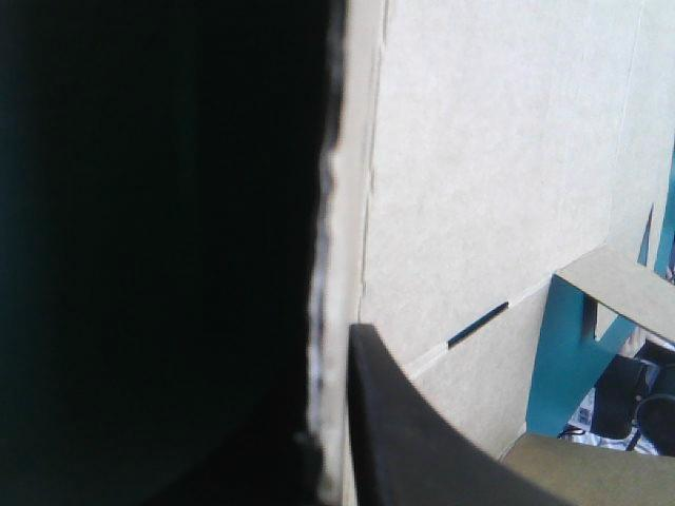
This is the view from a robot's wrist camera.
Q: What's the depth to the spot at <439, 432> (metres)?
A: The spot at <439, 432> sits about 0.075 m away.
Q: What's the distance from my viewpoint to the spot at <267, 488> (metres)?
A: It's 0.061 m away.
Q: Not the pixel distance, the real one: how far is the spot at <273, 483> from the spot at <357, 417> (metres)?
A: 0.032 m or so.
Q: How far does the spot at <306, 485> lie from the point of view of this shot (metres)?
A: 0.062 m from the camera.
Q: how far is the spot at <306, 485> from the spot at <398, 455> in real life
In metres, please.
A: Looks like 0.013 m.
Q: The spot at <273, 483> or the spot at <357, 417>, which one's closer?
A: The nearer one is the spot at <273, 483>.
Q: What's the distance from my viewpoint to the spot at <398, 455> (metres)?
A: 0.068 m, roughly.
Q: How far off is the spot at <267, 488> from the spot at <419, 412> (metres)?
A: Estimated: 0.029 m.
